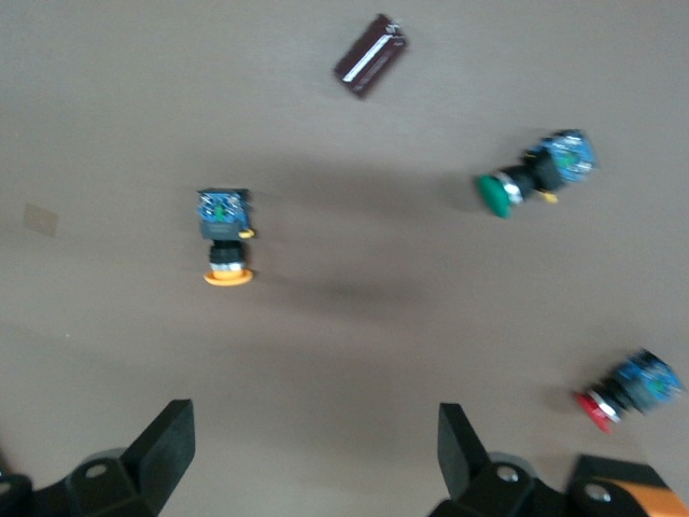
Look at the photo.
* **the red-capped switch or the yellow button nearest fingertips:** yellow button
